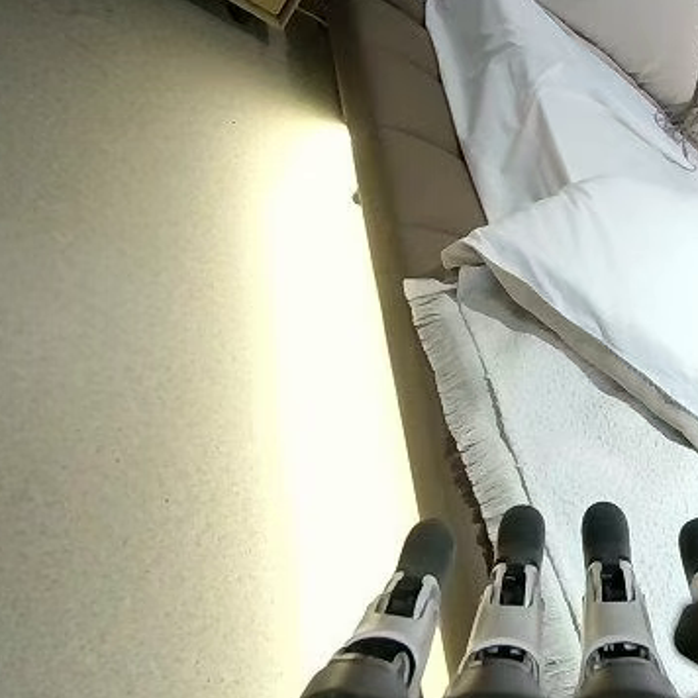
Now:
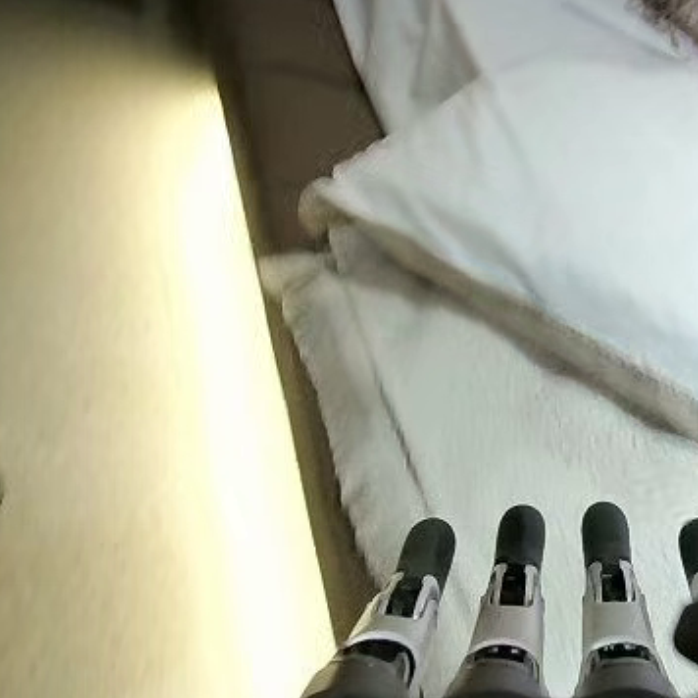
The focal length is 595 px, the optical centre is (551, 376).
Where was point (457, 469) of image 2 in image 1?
[541, 444]
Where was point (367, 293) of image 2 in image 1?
[476, 313]
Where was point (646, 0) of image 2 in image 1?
[667, 115]
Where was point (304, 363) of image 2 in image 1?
[427, 357]
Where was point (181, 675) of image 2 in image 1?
[283, 573]
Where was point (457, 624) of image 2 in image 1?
hidden
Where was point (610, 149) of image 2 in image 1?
[661, 249]
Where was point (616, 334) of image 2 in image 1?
[657, 373]
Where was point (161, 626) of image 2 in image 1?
[272, 535]
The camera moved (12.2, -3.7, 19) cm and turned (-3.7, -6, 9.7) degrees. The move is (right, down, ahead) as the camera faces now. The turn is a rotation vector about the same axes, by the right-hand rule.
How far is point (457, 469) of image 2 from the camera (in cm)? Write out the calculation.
In image 1: (541, 444)
Lens distortion: small
With the camera's turn undone = (541, 444) rotated by (3.7, 6, -9.7) degrees = (611, 401)
Disparity in x = 611 - 457 = 154 px
Pixels from centre = 611 - 551 = 60 px
Depth = (focal length × move right - pixels from centre × move ahead) / disparity = (595 × 12.2 - 60 × 19) / 154 = (7259 - 1140) / 154 = 6119 / 154 = 39.7 cm
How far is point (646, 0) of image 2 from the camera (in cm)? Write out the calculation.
In image 1: (667, 115)
Lens distortion: small
With the camera's turn undone = (667, 115) rotated by (3.7, 6, -9.7) degrees = (686, 39)
Disparity in x = 686 - 646 = 40 px
Pixels from centre = 686 - 551 = 135 px
Depth = (focal length × move right - pixels from centre × move ahead) / disparity = (595 × 12.2 - 135 × 19) / 40 = (7259 - 2565) / 40 = 4694 / 40 = 117.3 cm
